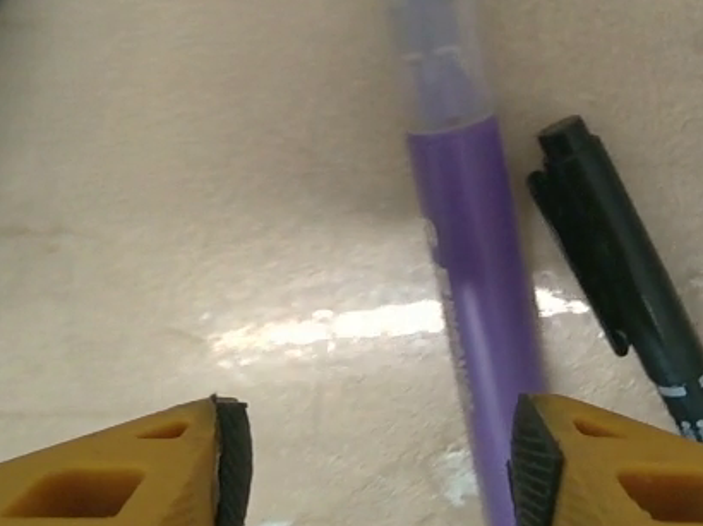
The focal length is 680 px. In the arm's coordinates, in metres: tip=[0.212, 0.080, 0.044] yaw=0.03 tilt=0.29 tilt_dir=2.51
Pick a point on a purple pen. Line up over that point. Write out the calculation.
Purple pen: pixel (455, 141)
Going straight down, the gripper lands at: (425, 312)
Offset right in the picture ≈ 0.005 m
Offset up in the picture ≈ 0.035 m
Picture right, in the arm's axes = (cos(yaw), sin(yaw)) = (cos(0.03), sin(0.03)) = (1.000, 0.030)
Picture up, in the arm's axes = (-sin(yaw), cos(yaw)) = (-0.030, 1.000)
Move = offset right · picture right + offset up · picture up = 0.005 · (1.000, 0.030) + 0.035 · (-0.030, 1.000) = (0.004, 0.035) m
Goal = tip + move = (0.212, 0.080) + (0.004, 0.035) = (0.216, 0.115) m
Length of the move = √(0.004² + 0.035²) = 0.035 m
Lined up before moving (within 0.02 m)? 0.035 ≥ 0.02, so no
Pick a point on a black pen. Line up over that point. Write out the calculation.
Black pen: pixel (580, 196)
Going straight down, the gripper lands at: (425, 312)
Offset right in the picture ≈ 0.025 m
Offset up in the picture ≈ 0.026 m
Picture right, in the arm's axes = (cos(yaw), sin(yaw)) = (cos(0.03), sin(0.03)) = (1.000, 0.030)
Picture up, in the arm's axes = (-sin(yaw), cos(yaw)) = (-0.030, 1.000)
Move = offset right · picture right + offset up · picture up = 0.025 · (1.000, 0.030) + 0.026 · (-0.030, 1.000) = (0.024, 0.027) m
Goal = tip + move = (0.212, 0.080) + (0.024, 0.027) = (0.236, 0.107) m
Length of the move = √(0.024² + 0.027²) = 0.036 m
Lined up before moving (within 0.02 m)? 0.036 ≥ 0.02, so no
